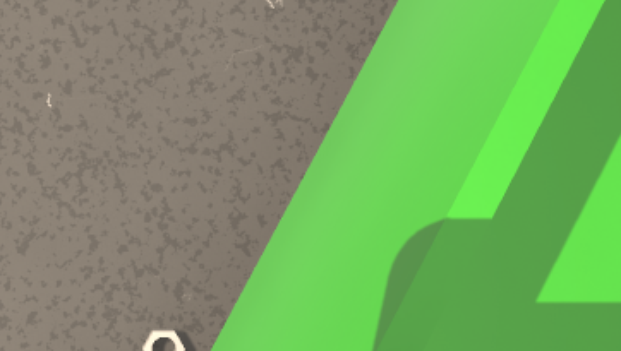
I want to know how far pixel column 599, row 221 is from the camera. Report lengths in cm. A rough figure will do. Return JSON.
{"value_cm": 19}
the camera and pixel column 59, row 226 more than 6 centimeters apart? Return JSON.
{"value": true}
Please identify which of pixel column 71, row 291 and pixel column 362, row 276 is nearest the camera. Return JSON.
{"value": "pixel column 362, row 276"}
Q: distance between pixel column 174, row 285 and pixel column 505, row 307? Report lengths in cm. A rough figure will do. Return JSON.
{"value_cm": 9}
